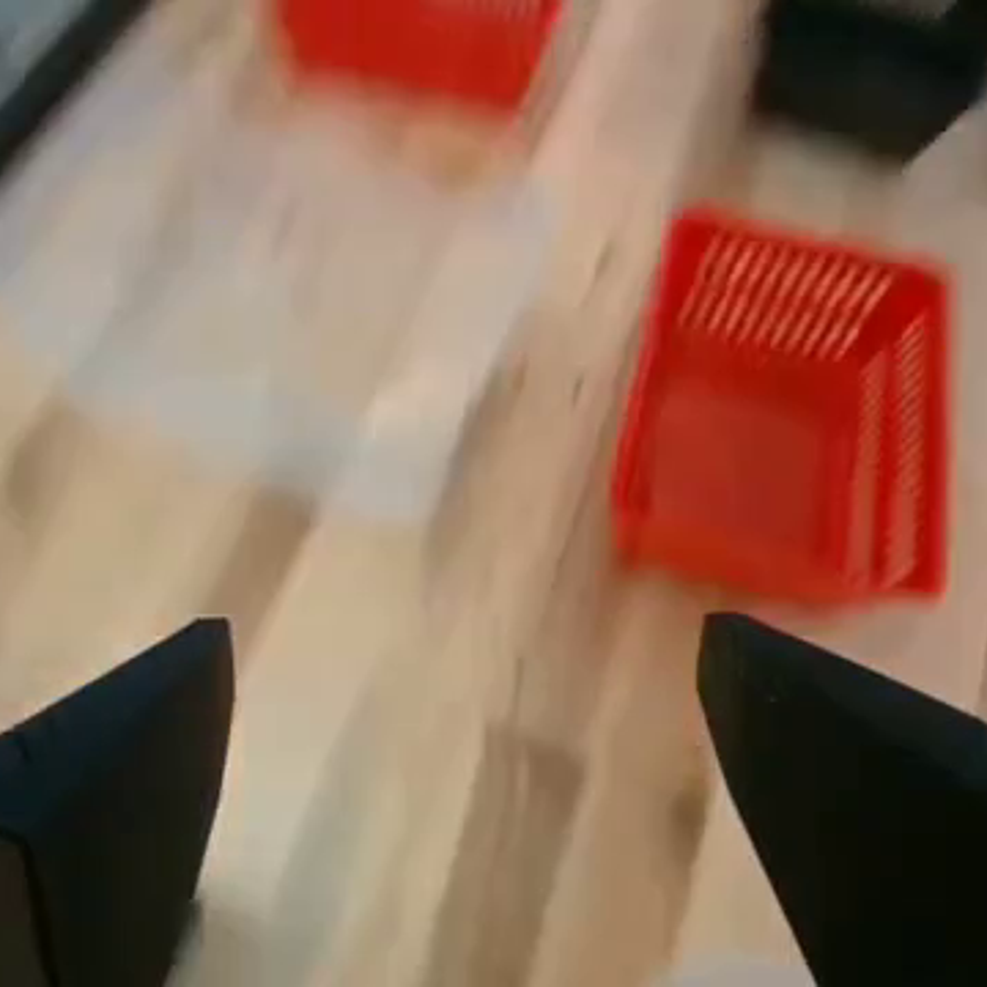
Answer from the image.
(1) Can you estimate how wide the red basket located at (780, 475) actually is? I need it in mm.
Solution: Close to 121mm.
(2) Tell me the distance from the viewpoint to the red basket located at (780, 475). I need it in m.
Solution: Maybe 0.378m.
